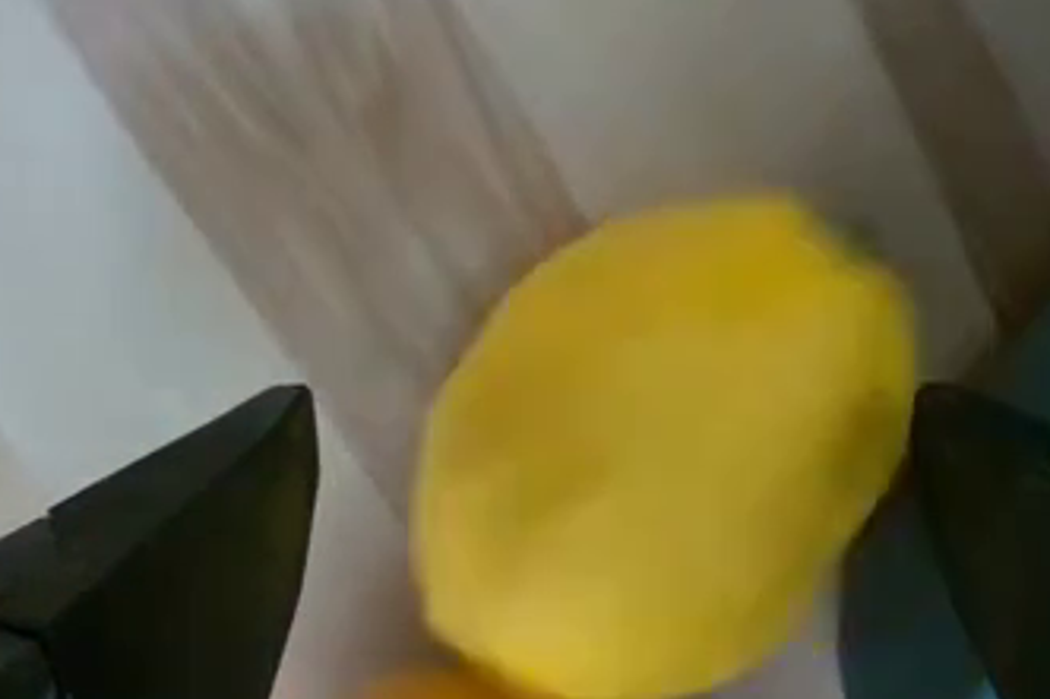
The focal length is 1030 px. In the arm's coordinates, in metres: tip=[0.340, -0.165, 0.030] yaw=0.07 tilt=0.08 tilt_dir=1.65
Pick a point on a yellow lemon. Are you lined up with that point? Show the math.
Yellow lemon: pixel (665, 450)
Going straight down, the gripper lands at: (613, 441)
Gap right in the image ≈ 0.005 m
Gap up in the image ≈ 0.001 m
Image right, in the arm's axes = (cos(yaw), sin(yaw)) = (cos(0.07), sin(0.07)) = (0.998, 0.070)
Image up, in the arm's axes = (-sin(yaw), cos(yaw)) = (-0.070, 0.998)
Move = gap right × image right + gap up × image up = 0.005 × (0.998, 0.070) + 0.001 × (-0.070, 0.998) = (0.005, 0.001) m
Target = tip + move = (0.340, -0.165) + (0.005, 0.001) = (0.345, -0.164) m
Distance to move = √(0.005² + 0.001²) = 0.005 m
Lined up (within 0.02 m)? 0.005 < 0.02, so yes
